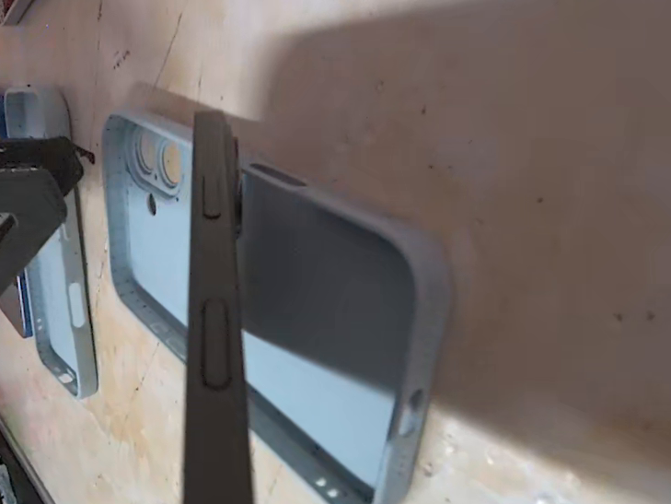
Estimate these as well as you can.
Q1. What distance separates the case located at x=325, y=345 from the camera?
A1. approximately 6.2 inches

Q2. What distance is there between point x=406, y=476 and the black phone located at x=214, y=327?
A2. approximately 3.2 inches

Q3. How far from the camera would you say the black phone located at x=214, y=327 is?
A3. approximately 3.5 inches

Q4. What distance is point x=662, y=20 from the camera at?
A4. approximately 4.0 inches

